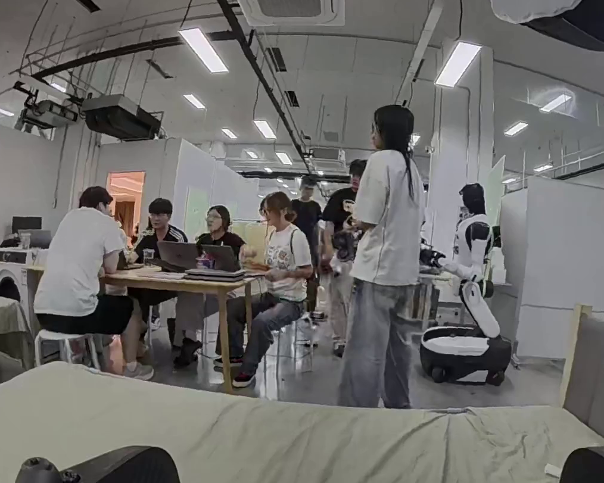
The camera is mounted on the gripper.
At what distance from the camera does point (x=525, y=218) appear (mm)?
2600 mm from the camera.
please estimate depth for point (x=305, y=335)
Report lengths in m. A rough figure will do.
That's 3.15 m.
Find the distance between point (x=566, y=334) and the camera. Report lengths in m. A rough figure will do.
It's about 2.37 m away.
